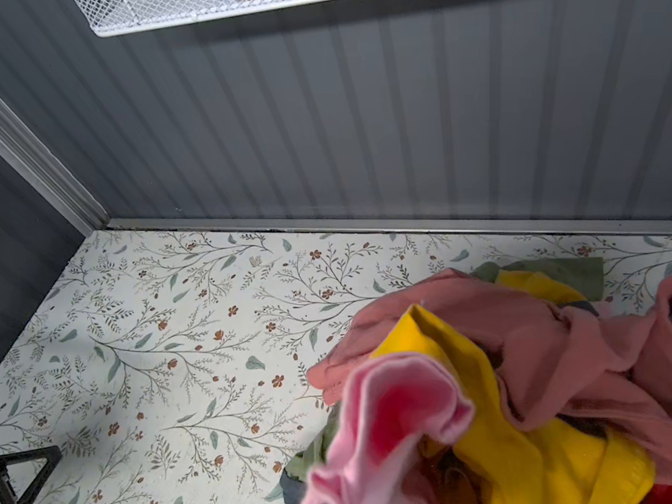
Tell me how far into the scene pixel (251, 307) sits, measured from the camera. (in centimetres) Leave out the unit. 63.5
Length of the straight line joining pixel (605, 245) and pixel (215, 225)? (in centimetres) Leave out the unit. 61.5
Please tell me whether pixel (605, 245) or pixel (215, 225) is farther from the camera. pixel (215, 225)
